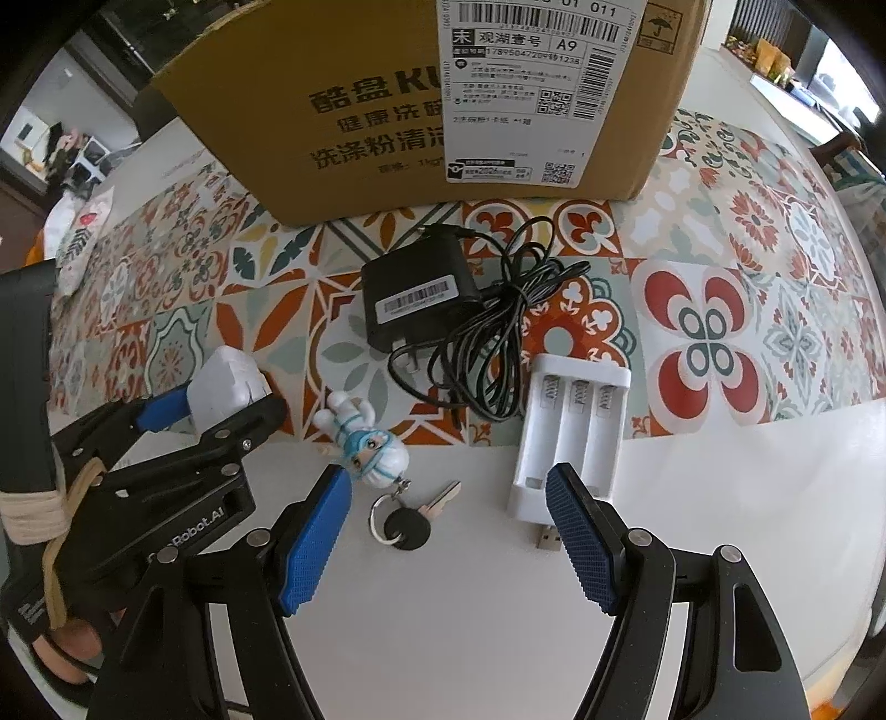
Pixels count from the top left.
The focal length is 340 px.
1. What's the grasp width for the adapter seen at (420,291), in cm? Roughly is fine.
5 cm.
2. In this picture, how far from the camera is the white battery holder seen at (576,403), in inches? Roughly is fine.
6 in.
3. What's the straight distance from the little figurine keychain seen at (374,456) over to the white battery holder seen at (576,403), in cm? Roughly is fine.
9 cm.
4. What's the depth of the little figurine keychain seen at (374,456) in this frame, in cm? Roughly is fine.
14 cm.
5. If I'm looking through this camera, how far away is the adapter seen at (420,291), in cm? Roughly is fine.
15 cm.
